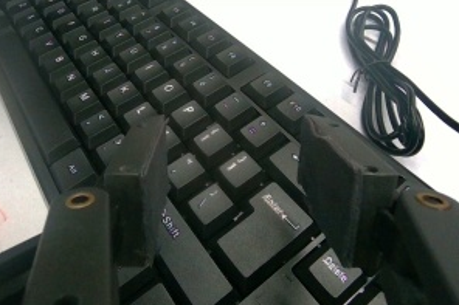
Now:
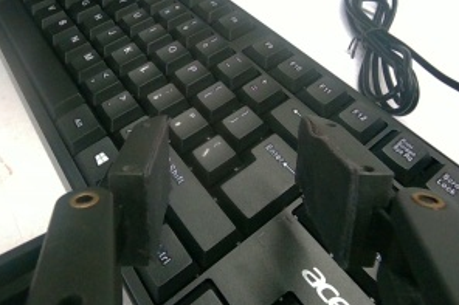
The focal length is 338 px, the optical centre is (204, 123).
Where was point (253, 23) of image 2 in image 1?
[252, 58]
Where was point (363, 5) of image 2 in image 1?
[365, 33]
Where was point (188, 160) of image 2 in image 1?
[184, 211]
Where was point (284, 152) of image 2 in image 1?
[283, 202]
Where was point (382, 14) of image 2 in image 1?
[384, 44]
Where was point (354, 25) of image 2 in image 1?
[356, 56]
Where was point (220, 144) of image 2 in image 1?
[217, 193]
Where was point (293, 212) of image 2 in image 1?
[293, 270]
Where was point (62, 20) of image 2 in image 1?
[59, 57]
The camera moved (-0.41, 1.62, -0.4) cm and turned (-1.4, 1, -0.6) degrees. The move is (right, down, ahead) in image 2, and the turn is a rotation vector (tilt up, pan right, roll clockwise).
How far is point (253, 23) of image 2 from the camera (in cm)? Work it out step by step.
Match in image 1: (252, 58)
Lens distortion: small
Without the rotation = (252, 58) rotated by (1.4, -1, 0.6) degrees = (247, 50)
Shift in y = 50 − 23 = 27 px
Pixels from centre = 50 − 123 = -73 px
Depth = (focal length × move down − pixels from centre × move ahead) ÷ shift = (338 × 1.62 − (-73) × (-0.4)) ÷ 27 = (547.56 − 29.2) ÷ 27 = 518.36 ÷ 27 = 19.2 cm
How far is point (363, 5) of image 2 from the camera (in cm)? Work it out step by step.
Match in image 1: (365, 33)
Lens distortion: small
Without the rotation = (365, 33) rotated by (1.4, -1, 0.6) degrees = (360, 27)
Shift in y = 27 − 5 = 22 px
Pixels from centre = 27 − 123 = -96 px
Depth = (focal length × move down − pixels from centre × move ahead) ÷ shift = (338 × 1.62 − (-96) × (-0.4)) ÷ 22 = (547.56 − 38.4) ÷ 22 = 509.16 ÷ 22 = 23.1 cm
